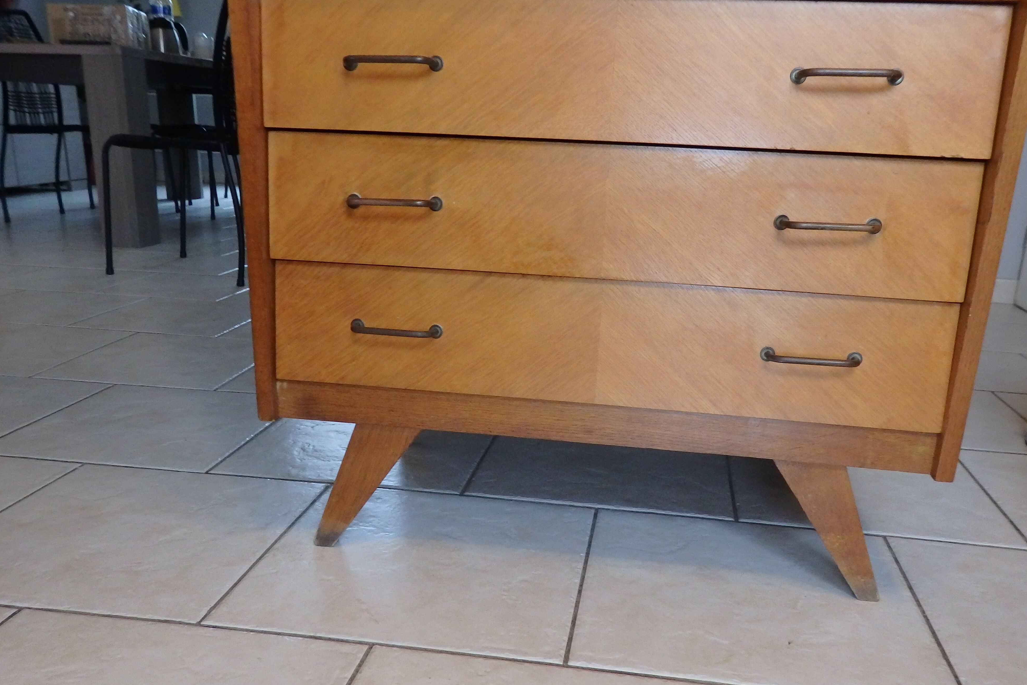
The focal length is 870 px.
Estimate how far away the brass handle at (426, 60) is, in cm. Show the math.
Endpoints: (342, 62), (443, 63)
Physical span: about 11.1 cm
Span in the image = sqrt((443 - 342)^2 + (63 - 62)^2) = 101 px
Depth = focal length * physical span / span in the image = 870 * 11.1 / 101 = 95.6 cm
